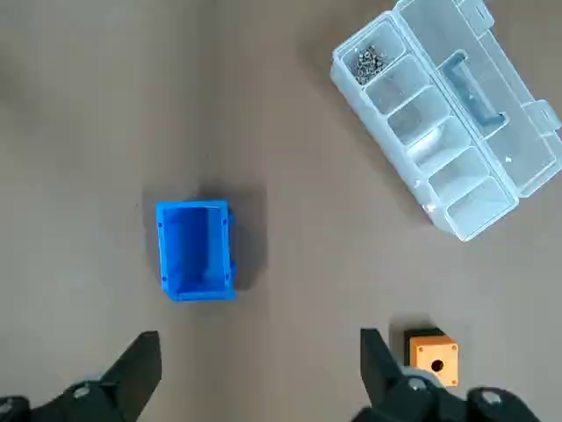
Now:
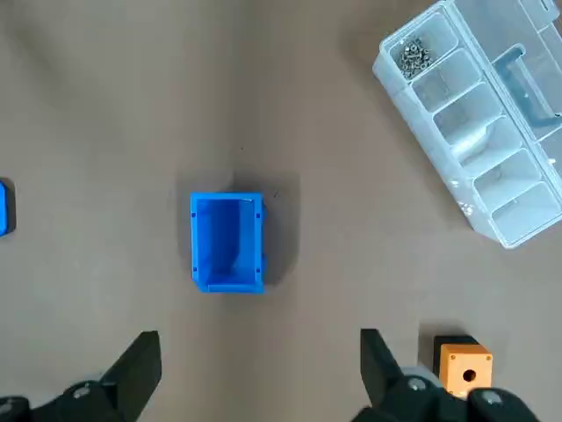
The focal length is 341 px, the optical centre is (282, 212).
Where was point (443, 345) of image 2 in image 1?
[411, 339]
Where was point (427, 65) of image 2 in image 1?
[380, 71]
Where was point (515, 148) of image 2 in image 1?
[464, 146]
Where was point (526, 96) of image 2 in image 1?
[471, 97]
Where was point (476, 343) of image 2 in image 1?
[442, 334]
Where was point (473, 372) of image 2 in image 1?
[441, 362]
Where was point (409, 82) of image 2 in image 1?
[363, 87]
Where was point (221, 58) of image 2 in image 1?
[182, 69]
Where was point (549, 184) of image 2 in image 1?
[496, 178]
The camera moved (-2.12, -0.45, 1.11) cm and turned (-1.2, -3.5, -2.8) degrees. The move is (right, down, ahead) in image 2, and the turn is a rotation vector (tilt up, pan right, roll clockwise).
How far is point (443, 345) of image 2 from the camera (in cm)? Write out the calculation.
Same point in image 1: (411, 339)
Lens distortion: small
Without the rotation = (411, 339) rotated by (1.2, 3.5, 2.8) degrees = (428, 341)
Parallax in x = 428 - 443 = -15 px
Pixels from centre = 428 - 282 = 146 px
Depth = (focal length · move right - pixels from centre · move ahead) / parallax = (341 · (-2.12) - 146 · 1.11) / (-15) = (-722.92 - 162.06) / (-15) = -884.98 / (-15) = 59.0 cm
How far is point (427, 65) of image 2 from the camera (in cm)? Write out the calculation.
Same point in image 1: (380, 71)
Lens distortion: small
Without the rotation = (380, 71) rotated by (1.2, 3.5, 2.8) degrees = (411, 65)
Parallax in x = 411 - 427 = -16 px
Pixels from centre = 411 - 282 = 129 px
Depth = (focal length · move right - pixels from centre · move ahead) / parallax = (341 · (-2.12) - 129 · 1.11) / (-16) = (-722.92 - 143.19) / (-16) = -866.11 / (-16) = 54.1 cm
